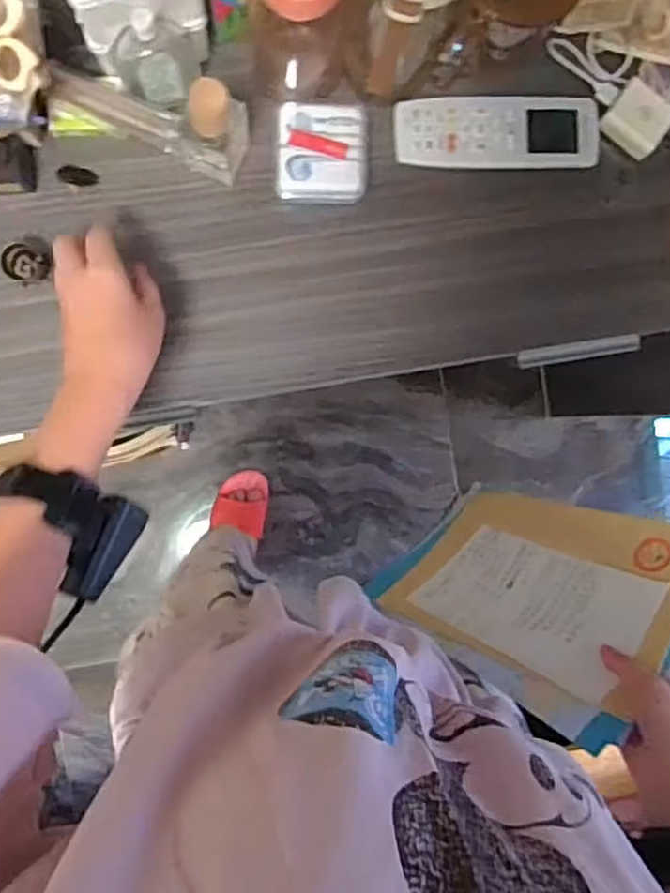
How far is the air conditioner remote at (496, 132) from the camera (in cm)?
57.0
